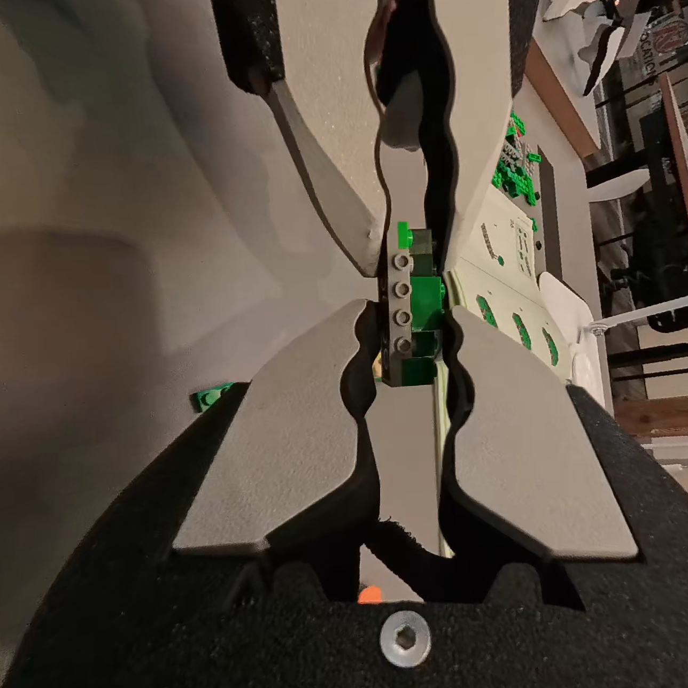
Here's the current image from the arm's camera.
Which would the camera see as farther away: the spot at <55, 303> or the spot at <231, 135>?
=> the spot at <231, 135>
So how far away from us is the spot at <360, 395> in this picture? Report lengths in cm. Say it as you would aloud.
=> ten centimetres
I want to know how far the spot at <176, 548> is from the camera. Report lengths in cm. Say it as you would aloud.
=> seven centimetres
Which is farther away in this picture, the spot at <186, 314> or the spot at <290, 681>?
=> the spot at <186, 314>
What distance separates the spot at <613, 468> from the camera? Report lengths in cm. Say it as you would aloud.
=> seven centimetres
